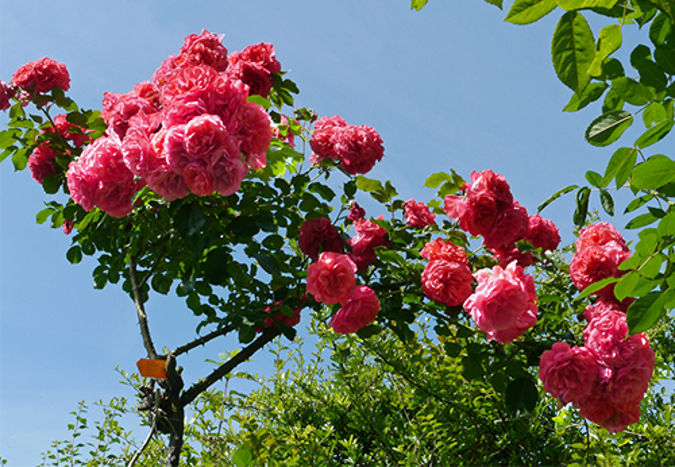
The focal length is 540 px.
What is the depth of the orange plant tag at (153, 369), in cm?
219.9
